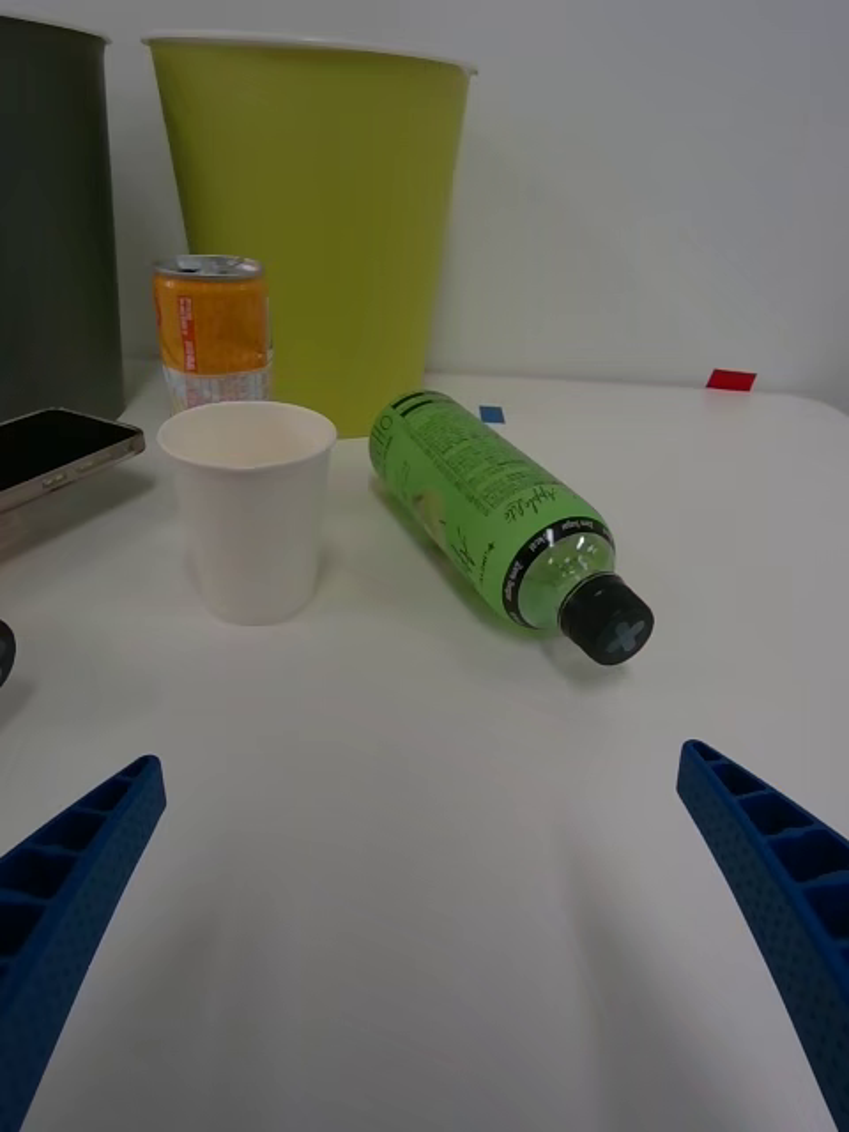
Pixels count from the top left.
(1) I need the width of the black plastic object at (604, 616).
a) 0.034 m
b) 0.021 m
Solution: a) 0.034 m
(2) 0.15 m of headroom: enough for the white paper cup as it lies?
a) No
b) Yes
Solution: b) Yes
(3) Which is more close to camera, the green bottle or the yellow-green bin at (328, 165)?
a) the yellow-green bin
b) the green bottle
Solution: b) the green bottle
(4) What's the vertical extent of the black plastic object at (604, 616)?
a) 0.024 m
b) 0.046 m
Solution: b) 0.046 m
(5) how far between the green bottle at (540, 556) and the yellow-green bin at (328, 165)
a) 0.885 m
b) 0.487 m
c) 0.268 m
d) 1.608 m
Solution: c) 0.268 m
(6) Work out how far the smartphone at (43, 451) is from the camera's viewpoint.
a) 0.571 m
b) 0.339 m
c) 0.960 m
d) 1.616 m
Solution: b) 0.339 m
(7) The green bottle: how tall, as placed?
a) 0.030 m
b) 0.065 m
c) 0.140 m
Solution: b) 0.065 m
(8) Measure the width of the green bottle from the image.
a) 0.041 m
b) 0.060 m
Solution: b) 0.060 m
